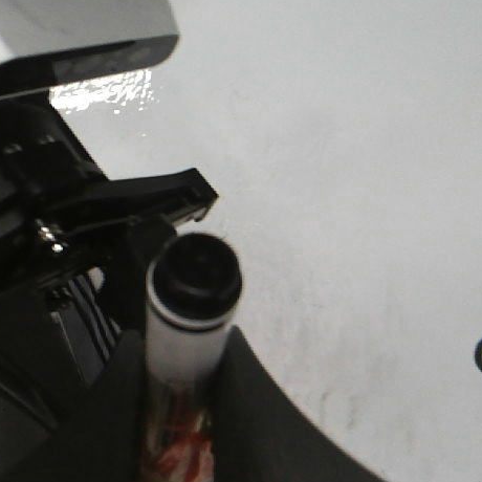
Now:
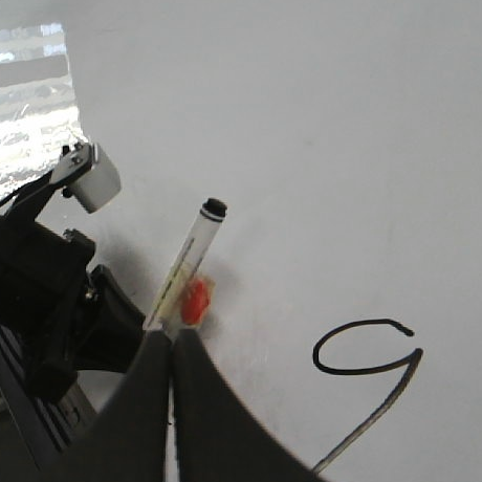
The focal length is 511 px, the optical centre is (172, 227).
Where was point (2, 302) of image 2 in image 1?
moved
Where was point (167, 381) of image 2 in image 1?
on the gripper
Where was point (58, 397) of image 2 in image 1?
moved
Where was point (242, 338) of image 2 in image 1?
[372, 315]
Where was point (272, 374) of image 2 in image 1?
[412, 367]
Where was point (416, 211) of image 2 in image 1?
out of view
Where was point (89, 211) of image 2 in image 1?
moved
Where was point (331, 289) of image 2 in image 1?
out of view
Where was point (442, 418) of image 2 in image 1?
out of view
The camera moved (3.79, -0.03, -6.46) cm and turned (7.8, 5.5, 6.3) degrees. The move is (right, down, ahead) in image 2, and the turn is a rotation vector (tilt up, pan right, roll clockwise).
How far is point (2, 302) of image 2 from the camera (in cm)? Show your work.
Same point in image 1: it moved, so can't triangulate
Depth by eye: about 28.5 cm
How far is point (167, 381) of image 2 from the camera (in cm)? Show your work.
Same point in image 1: it moves with the camera, so can't triangulate
Depth by eye: about 8.8 cm
